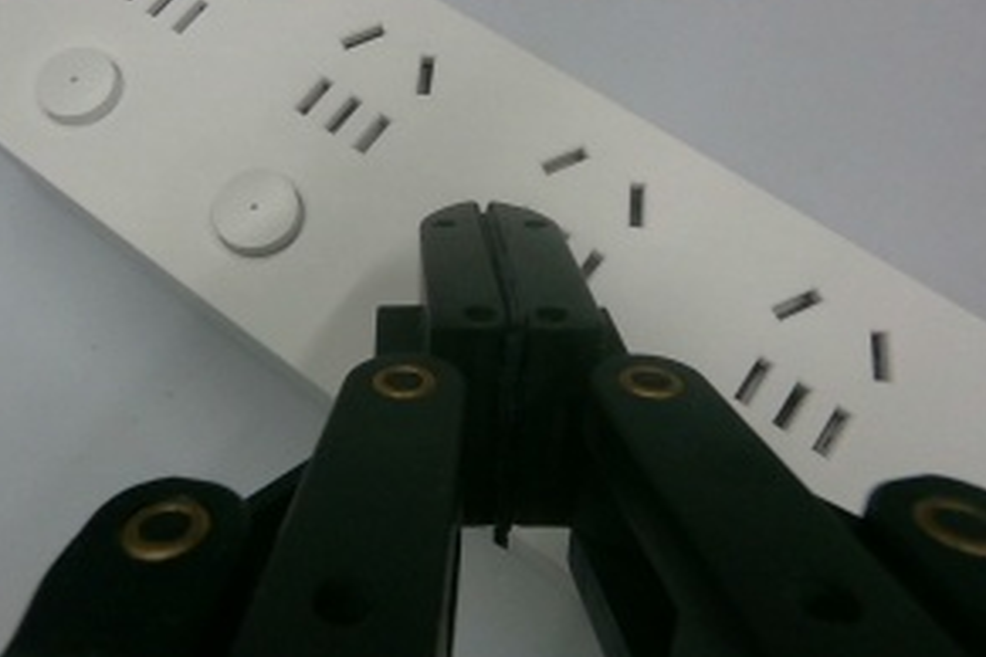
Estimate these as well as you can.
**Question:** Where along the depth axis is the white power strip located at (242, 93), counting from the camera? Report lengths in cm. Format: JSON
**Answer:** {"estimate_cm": 12.7}

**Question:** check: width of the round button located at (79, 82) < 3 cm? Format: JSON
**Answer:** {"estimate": true}

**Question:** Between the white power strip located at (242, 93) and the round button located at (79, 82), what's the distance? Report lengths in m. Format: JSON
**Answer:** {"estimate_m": 0.029}

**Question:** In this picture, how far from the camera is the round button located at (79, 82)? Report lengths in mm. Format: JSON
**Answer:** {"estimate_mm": 128}

